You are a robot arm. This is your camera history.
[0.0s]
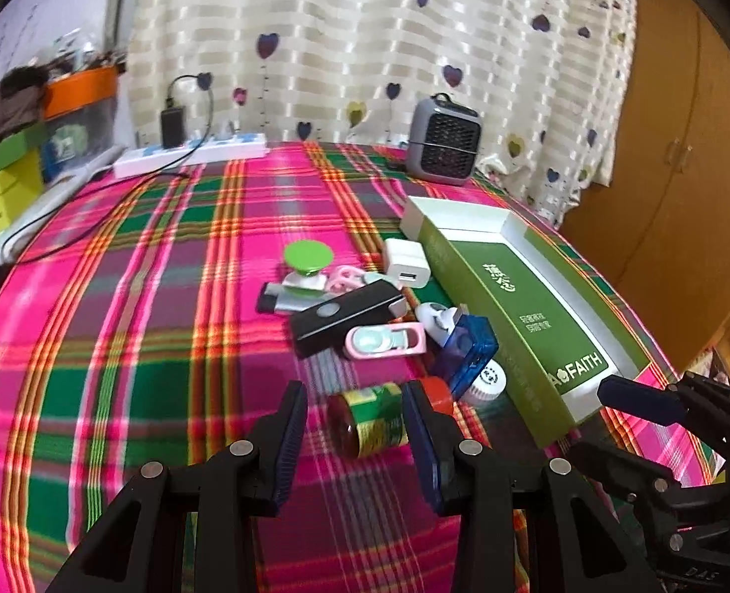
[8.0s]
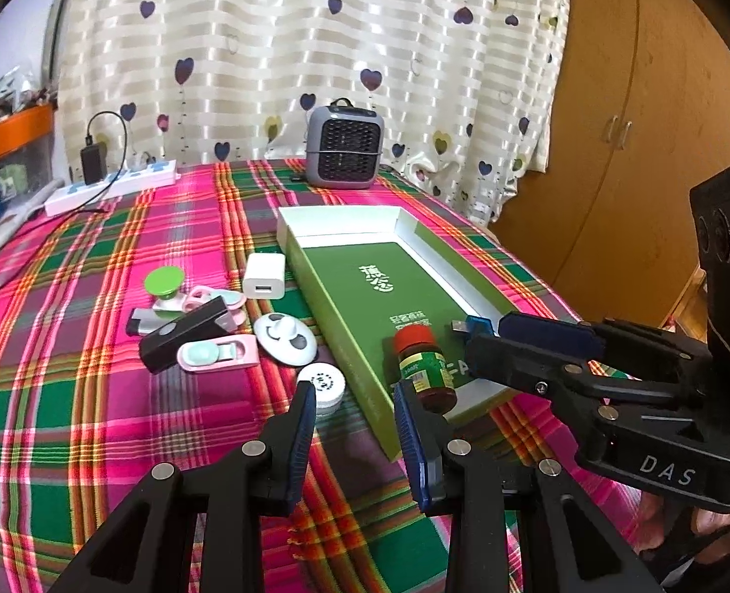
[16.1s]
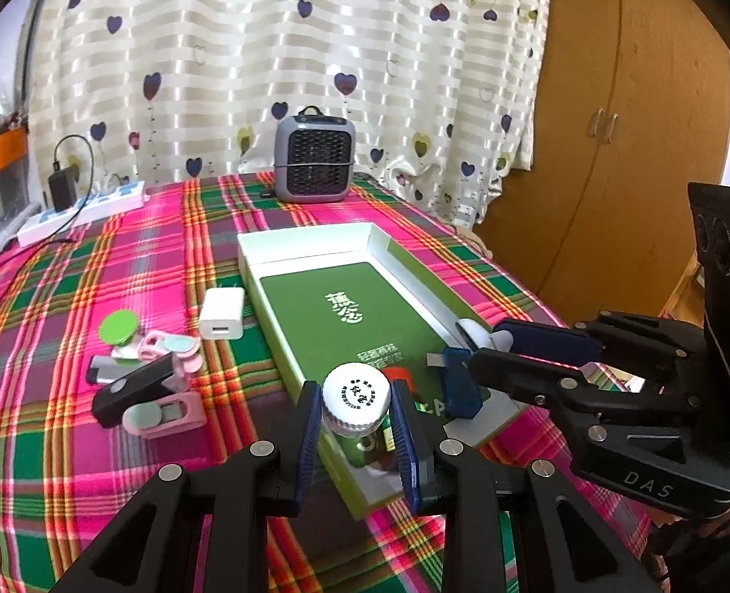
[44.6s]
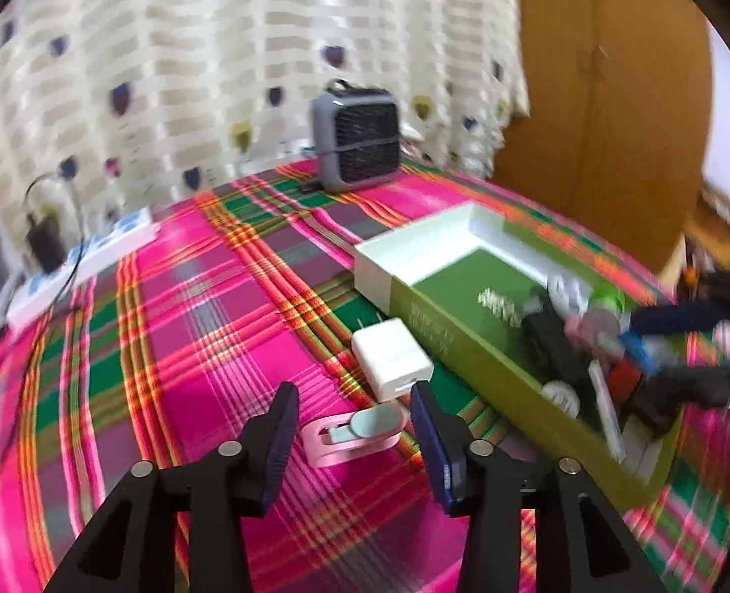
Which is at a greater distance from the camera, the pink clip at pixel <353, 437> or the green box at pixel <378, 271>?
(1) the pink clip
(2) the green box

2

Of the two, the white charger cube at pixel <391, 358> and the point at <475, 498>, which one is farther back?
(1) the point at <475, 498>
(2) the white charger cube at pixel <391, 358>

2

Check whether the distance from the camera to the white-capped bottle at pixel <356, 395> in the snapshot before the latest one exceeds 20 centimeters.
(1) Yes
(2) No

2

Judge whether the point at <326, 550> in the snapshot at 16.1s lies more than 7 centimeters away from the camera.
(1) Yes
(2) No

1

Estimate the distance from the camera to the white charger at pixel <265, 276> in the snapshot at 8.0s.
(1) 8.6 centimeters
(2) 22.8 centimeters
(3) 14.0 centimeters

2

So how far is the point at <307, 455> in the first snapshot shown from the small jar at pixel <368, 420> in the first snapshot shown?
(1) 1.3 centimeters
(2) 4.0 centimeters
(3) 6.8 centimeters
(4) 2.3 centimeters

2

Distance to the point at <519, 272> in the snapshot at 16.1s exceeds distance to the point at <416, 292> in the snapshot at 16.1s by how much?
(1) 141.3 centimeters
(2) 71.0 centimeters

2

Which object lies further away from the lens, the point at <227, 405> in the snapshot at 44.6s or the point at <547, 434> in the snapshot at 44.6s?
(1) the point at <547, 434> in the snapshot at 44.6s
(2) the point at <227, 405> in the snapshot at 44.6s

2

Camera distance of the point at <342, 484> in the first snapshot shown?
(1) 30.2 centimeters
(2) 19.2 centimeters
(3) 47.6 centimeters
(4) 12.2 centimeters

4

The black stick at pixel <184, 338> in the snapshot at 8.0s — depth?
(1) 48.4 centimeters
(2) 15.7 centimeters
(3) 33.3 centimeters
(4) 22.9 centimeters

2

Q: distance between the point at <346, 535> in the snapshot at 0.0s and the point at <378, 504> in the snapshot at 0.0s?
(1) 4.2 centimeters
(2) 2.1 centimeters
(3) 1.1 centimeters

2

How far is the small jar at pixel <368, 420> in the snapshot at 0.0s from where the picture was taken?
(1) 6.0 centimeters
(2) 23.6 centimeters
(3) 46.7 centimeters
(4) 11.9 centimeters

4

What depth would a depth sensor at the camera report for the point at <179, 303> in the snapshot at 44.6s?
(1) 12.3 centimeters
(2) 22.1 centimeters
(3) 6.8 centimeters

2

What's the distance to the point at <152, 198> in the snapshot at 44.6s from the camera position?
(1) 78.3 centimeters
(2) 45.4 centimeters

2

